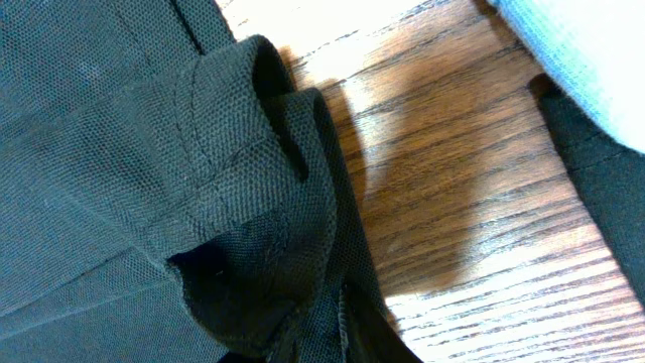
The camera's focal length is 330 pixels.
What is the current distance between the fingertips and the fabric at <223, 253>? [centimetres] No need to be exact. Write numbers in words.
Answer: Three centimetres.
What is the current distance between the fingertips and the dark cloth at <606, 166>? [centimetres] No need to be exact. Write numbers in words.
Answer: Eight centimetres.
